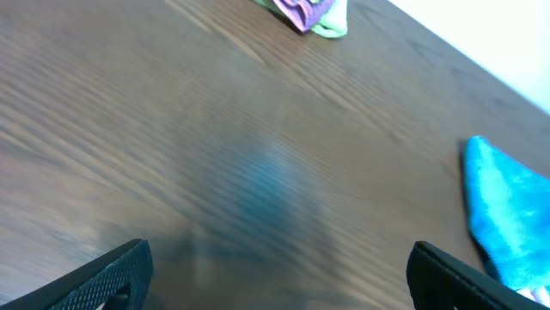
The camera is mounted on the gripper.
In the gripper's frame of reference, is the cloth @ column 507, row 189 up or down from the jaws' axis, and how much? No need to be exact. 11 centimeters down.
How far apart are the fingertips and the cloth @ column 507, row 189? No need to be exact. 37 centimeters.
